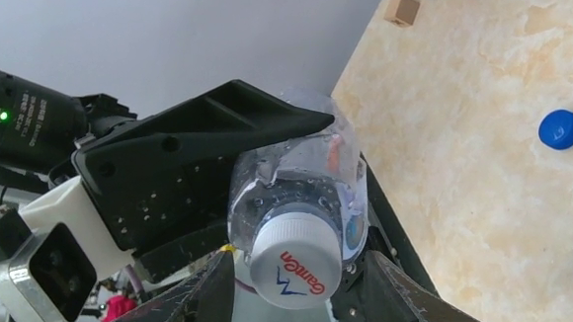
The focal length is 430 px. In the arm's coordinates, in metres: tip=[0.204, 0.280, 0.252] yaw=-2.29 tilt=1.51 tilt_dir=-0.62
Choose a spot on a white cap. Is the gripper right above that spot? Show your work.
White cap: at (294, 255)
Going straight down, the gripper lands at: (300, 258)
Error right in the picture: about 0.006 m
Error up in the picture: about -0.003 m
Picture right, in the arm's axes = (cos(yaw), sin(yaw)) = (cos(-2.29), sin(-2.29)) = (-0.659, -0.752)
Picture up, in the arm's axes = (-sin(yaw), cos(yaw)) = (0.752, -0.659)
Move = error right * picture right + error up * picture up = 0.006 * (-0.659, -0.752) + (-0.003) * (0.752, -0.659) = (-0.006, -0.003) m
Target = tip + move = (0.204, 0.280) + (-0.006, -0.003) = (0.198, 0.277) m
Length of the move = sqrt((-0.006)^2 + (-0.003)^2) = 0.007 m
Lined up (within 0.02 m)? 0.007 < 0.02, so yes
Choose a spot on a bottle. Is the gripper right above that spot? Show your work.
Bottle: at (297, 223)
Going straight down, the gripper lands at: (300, 258)
Error right in the picture: about 0.008 m
Error up in the picture: about 0.008 m
Picture right, in the arm's axes = (cos(yaw), sin(yaw)) = (cos(-2.29), sin(-2.29)) = (-0.659, -0.752)
Picture up, in the arm's axes = (-sin(yaw), cos(yaw)) = (0.752, -0.659)
Move = error right * picture right + error up * picture up = 0.008 * (-0.659, -0.752) + 0.008 * (0.752, -0.659) = (0.001, -0.011) m
Target = tip + move = (0.204, 0.280) + (0.001, -0.011) = (0.205, 0.269) m
Length of the move = sqrt(0.001^2 + (-0.011)^2) = 0.011 m
Lined up (within 0.02 m)? 0.011 < 0.02, so yes
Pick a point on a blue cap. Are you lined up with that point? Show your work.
Blue cap: at (559, 129)
Going straight down, the gripper lands at: (300, 258)
Error right in the picture: about 0.008 m
Error up in the picture: about 0.159 m
Picture right, in the arm's axes = (cos(yaw), sin(yaw)) = (cos(-2.29), sin(-2.29)) = (-0.659, -0.752)
Picture up, in the arm's axes = (-sin(yaw), cos(yaw)) = (0.752, -0.659)
Move = error right * picture right + error up * picture up = 0.008 * (-0.659, -0.752) + 0.159 * (0.752, -0.659) = (0.114, -0.111) m
Target = tip + move = (0.204, 0.280) + (0.114, -0.111) = (0.318, 0.169) m
Length of the move = sqrt(0.114^2 + (-0.111)^2) = 0.159 m
Lined up (within 0.02 m)? 0.159 >= 0.02, so no
